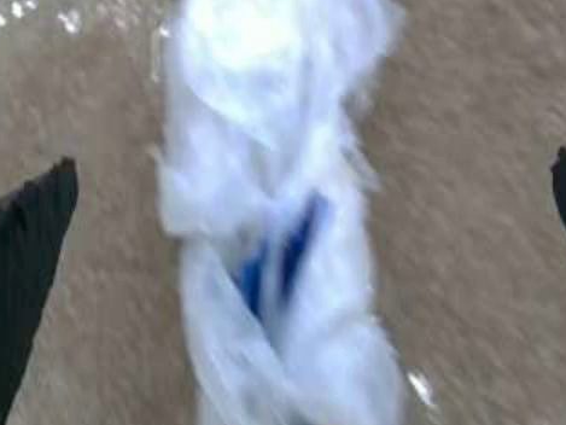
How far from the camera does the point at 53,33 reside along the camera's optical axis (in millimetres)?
204

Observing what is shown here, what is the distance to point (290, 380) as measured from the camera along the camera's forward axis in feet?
0.514

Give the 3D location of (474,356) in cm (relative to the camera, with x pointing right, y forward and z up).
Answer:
(6.6, 20.5, -3.7)

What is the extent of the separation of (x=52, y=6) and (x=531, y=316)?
18.7 cm

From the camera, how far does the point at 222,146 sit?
0.171 meters

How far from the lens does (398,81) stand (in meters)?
0.211

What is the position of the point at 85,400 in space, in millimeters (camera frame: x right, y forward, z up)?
(-66, 196, -47)

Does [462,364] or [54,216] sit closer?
[54,216]

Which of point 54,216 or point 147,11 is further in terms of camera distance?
point 147,11

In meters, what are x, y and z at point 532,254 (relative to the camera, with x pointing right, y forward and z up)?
(0.088, 0.209, -0.011)

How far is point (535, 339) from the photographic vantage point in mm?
207

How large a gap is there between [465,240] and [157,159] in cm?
11.0

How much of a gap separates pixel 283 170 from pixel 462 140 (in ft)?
0.249

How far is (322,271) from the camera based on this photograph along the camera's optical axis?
16.7cm

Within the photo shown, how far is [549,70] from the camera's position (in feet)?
0.706

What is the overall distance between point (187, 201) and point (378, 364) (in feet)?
0.209

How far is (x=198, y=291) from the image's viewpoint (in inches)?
6.31

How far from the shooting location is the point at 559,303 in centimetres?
20.9

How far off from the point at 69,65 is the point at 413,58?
12.2 cm

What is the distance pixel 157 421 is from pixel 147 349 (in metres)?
0.018

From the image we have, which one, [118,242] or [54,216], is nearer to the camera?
[54,216]
